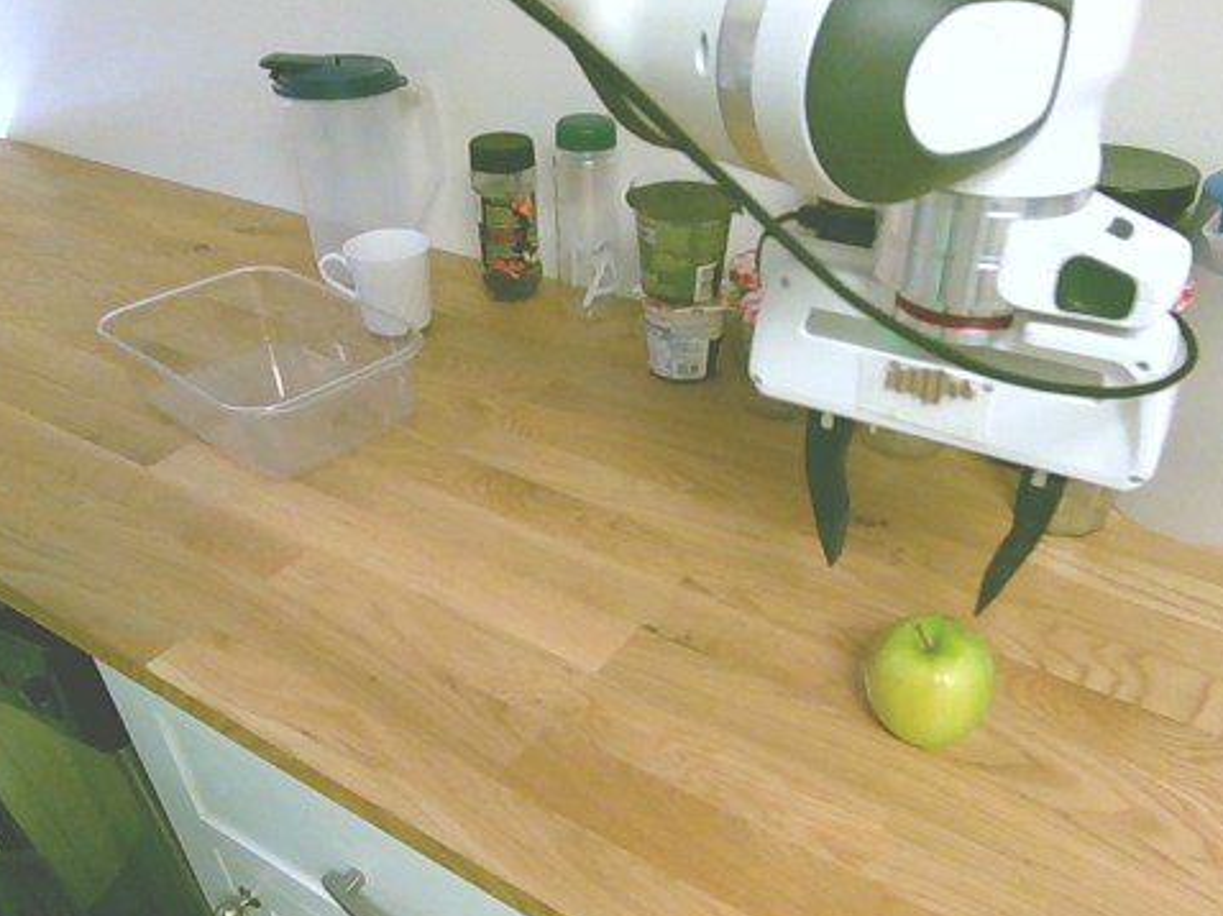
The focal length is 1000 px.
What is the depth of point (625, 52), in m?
0.386
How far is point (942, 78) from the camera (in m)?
0.317
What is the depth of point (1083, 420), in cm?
44.1
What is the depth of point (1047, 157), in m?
0.386
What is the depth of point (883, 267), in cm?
44.2
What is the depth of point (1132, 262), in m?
0.393
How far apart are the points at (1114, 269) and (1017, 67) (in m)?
0.101
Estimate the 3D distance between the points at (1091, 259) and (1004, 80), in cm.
9.5
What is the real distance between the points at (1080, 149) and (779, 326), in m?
0.157
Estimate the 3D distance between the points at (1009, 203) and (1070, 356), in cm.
7.7
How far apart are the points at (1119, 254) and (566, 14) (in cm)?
23.3
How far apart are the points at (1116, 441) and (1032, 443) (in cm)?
3.6
